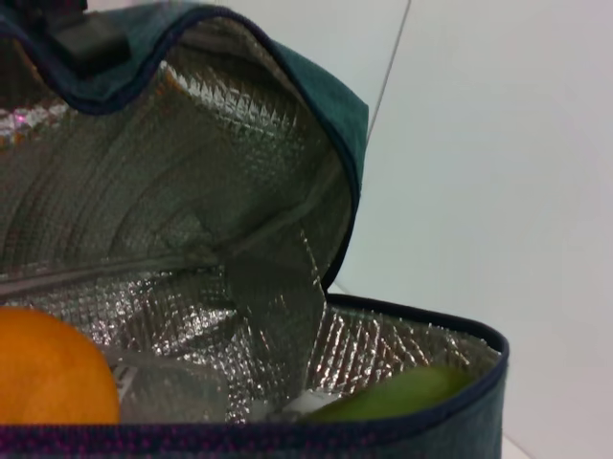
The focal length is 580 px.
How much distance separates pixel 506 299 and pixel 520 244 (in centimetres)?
4.2

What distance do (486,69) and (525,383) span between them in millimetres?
213

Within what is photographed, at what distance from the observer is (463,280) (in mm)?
424

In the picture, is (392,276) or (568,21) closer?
(568,21)

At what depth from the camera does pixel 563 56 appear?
1.130 ft

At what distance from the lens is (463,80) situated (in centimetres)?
40.3

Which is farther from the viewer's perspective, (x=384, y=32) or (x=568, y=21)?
(x=384, y=32)

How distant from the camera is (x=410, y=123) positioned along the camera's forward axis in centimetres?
44.5

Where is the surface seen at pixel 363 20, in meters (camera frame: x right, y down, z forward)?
(0.042, -0.174, 0.482)

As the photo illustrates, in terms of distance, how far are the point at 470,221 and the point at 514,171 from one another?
0.049 m

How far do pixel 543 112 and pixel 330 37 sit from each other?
22.7 cm

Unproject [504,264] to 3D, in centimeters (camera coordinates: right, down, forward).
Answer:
(12.8, 2.2, 39.1)

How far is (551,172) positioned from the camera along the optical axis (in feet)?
1.166

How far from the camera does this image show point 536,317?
379 mm

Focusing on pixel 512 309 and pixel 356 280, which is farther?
pixel 356 280

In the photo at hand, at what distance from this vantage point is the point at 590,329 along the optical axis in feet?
1.148

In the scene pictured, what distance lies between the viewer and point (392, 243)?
0.478 m
